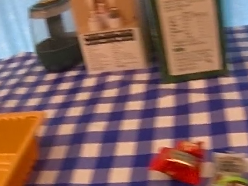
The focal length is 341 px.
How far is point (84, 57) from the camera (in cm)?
72.0
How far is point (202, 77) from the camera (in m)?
0.632
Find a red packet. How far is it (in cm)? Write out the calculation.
Position in the image: (178, 163)
Edges: (156, 155), (199, 173)
Apparent size = √((199 - 156)² + (173 - 155)²) = 47 px
True size ≈ 6.1 cm
Depth = focal length × true size / apparent size = 341 × 6.1 / 47 = 44.3 cm
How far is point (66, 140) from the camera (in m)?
0.542
